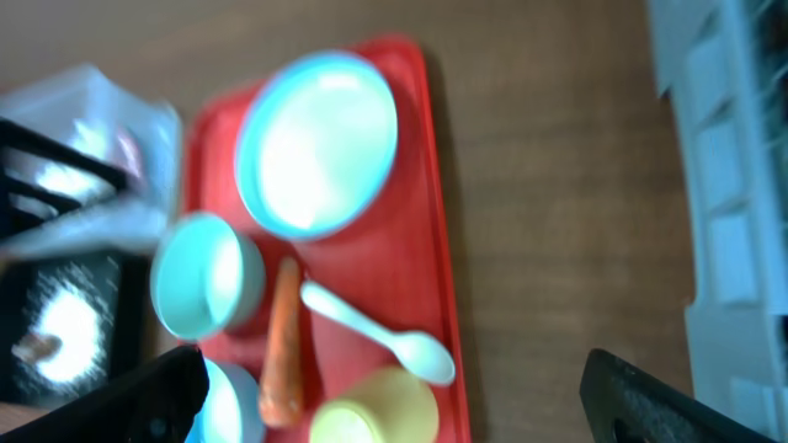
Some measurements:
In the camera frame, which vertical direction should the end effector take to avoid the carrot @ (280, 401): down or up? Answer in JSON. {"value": "up"}
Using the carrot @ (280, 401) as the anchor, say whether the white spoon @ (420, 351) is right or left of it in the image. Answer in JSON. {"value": "right"}
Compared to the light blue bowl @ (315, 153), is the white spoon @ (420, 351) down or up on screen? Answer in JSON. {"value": "down"}
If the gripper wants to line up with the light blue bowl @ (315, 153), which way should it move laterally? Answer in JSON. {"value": "left"}
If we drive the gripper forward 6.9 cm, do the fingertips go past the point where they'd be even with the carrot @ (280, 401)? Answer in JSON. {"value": false}
